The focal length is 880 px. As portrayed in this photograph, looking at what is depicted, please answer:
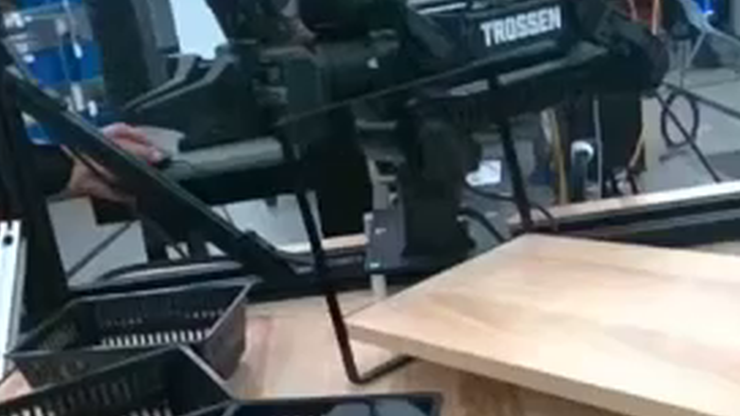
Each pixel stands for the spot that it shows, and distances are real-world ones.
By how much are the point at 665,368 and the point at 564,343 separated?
0.205ft

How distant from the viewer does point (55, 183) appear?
756 mm

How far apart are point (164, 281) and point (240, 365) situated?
231 millimetres

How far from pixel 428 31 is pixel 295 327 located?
0.26 metres

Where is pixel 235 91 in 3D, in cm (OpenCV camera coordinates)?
(-9.4, -8.0, 61.5)

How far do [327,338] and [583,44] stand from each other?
12.93 inches

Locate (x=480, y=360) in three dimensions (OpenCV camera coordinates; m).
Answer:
(0.062, 0.088, 0.510)

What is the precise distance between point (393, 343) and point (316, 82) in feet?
0.70

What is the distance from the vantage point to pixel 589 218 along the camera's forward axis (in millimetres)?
842

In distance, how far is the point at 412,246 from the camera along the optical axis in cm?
76.5

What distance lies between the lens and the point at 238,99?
0.62m

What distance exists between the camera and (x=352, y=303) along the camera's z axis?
754 mm

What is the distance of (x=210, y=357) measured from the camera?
61.1 cm

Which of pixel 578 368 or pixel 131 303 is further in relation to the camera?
pixel 131 303

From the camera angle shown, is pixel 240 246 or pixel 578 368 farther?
pixel 240 246

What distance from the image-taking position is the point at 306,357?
26.21 inches

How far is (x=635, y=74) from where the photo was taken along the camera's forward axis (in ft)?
2.55

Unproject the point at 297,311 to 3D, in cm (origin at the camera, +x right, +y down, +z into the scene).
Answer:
(-6.4, 9.1, 76.8)

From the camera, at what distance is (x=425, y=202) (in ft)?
2.50

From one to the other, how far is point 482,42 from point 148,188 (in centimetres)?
31.0
